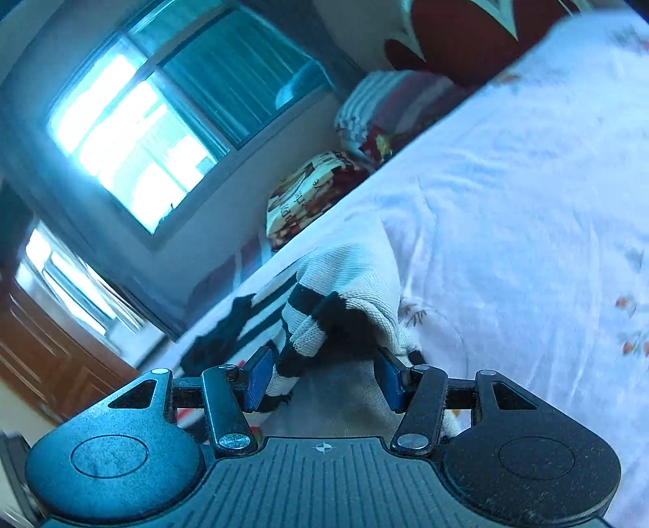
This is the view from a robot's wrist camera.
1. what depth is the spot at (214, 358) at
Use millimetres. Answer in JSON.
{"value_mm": 361}
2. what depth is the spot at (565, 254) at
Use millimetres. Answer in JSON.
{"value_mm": 144}
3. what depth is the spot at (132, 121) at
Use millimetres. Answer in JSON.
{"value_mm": 1554}
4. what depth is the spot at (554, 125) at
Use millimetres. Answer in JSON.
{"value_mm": 216}
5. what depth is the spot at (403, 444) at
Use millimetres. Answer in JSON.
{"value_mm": 56}
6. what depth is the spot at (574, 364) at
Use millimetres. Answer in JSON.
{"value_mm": 106}
